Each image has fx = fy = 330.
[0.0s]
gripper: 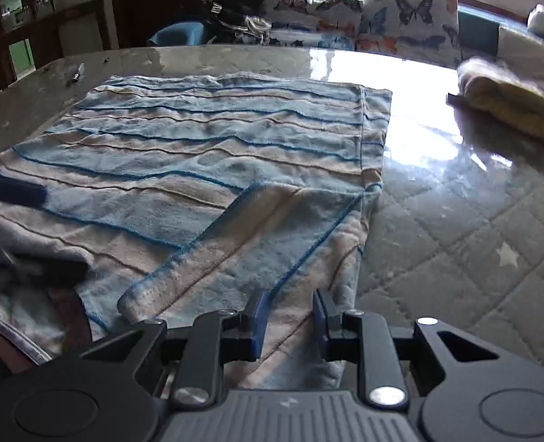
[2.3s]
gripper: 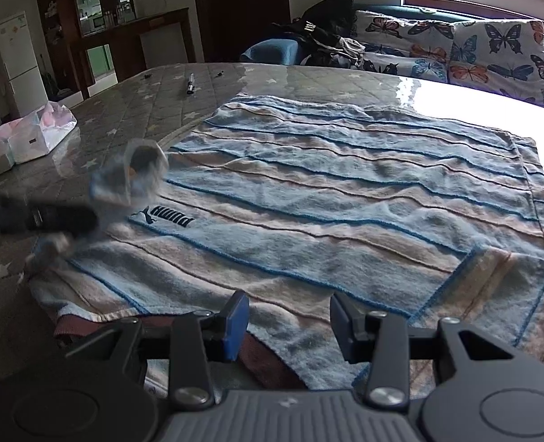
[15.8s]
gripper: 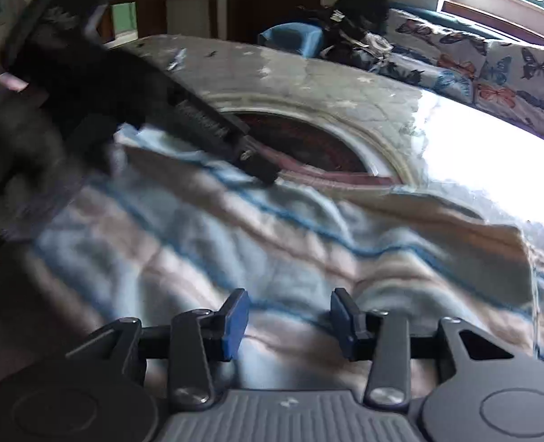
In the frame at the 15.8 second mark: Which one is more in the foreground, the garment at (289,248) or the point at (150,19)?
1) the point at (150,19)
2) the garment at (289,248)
2) the garment at (289,248)
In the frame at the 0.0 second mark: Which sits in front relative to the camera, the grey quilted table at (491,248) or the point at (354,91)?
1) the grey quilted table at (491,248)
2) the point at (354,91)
1) the grey quilted table at (491,248)
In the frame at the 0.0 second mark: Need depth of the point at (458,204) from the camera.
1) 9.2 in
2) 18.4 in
1) 9.2 in
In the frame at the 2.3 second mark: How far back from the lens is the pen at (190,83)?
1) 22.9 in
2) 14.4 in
1) 22.9 in
